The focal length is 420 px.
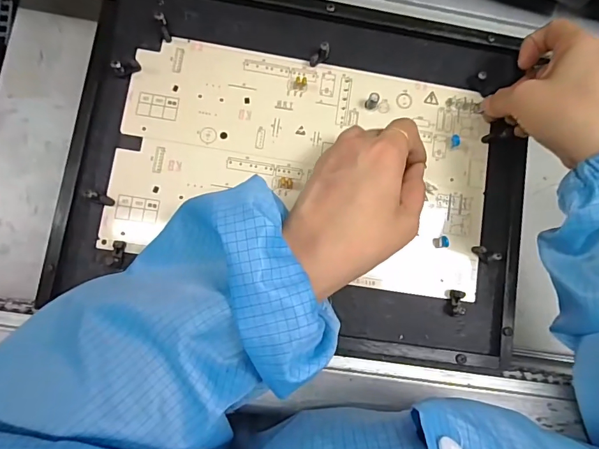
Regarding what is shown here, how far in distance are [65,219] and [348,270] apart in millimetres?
209

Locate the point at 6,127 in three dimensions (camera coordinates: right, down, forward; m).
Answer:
(-0.283, -0.094, 0.413)

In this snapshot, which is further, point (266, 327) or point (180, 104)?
point (180, 104)

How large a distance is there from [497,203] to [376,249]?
0.489 ft

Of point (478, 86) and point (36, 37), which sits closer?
point (478, 86)

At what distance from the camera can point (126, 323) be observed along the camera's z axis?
23.9cm

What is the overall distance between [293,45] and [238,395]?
0.864 ft

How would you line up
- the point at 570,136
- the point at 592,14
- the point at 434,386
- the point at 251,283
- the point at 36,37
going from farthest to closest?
the point at 36,37
the point at 592,14
the point at 434,386
the point at 570,136
the point at 251,283

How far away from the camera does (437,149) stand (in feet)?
1.131

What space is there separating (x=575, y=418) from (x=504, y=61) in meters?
0.284

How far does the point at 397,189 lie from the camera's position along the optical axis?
251mm

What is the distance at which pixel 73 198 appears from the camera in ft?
1.020

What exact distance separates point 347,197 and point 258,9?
19.1cm

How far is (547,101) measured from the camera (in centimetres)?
26.6

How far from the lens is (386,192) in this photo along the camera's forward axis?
0.812 ft

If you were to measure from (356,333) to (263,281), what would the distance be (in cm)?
14.2

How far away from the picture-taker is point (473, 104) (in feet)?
1.139

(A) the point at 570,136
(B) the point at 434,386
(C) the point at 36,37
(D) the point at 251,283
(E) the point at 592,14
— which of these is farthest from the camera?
(C) the point at 36,37

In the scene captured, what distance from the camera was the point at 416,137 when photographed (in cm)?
28.3

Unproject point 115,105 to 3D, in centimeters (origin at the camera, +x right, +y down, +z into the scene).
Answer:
(-14.0, -9.0, 32.3)

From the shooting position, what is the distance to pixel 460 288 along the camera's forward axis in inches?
13.11

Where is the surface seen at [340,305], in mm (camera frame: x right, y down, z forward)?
(32, 63, 325)

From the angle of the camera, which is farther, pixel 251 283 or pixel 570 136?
pixel 570 136
